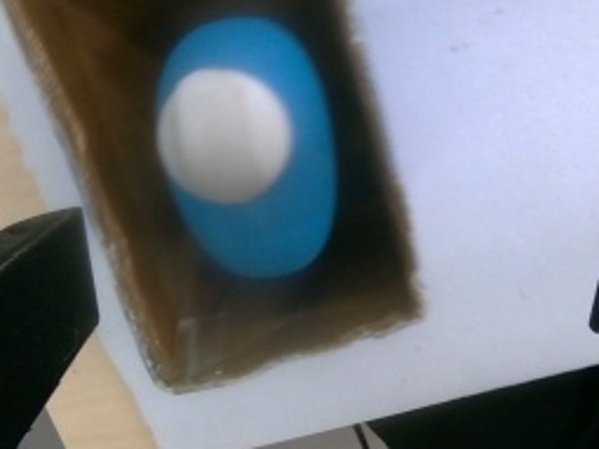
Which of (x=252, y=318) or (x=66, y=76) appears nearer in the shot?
(x=66, y=76)

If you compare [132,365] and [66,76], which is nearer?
[66,76]

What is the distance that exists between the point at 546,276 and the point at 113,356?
297mm

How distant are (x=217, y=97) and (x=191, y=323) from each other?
0.103 metres

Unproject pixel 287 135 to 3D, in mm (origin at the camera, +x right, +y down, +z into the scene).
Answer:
(-3, -22, 127)

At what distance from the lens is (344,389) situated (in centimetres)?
35.3

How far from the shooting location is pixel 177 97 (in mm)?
118

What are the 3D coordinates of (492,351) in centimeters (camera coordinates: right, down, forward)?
(12.6, 8.3, 33.8)

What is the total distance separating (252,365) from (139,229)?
0.064 m

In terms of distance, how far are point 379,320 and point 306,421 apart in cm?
22.3

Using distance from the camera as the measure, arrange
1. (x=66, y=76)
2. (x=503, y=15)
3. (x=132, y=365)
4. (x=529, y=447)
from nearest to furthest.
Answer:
(x=66, y=76)
(x=503, y=15)
(x=132, y=365)
(x=529, y=447)

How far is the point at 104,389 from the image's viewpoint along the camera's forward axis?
37.9 centimetres

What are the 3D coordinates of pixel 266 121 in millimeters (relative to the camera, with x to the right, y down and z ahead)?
(-8, -25, 121)

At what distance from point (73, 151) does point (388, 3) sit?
207mm

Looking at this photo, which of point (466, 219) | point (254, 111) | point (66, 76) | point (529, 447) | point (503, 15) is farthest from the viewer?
point (529, 447)

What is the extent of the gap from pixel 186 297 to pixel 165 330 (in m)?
0.019

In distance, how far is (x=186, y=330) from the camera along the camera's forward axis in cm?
19.0

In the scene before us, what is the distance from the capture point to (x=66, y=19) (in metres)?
0.175

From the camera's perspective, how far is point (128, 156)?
0.640 ft

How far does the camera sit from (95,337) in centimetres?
36.7

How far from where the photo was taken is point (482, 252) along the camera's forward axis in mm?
323

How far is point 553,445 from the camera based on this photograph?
1.504 ft

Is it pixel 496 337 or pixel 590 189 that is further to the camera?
pixel 496 337
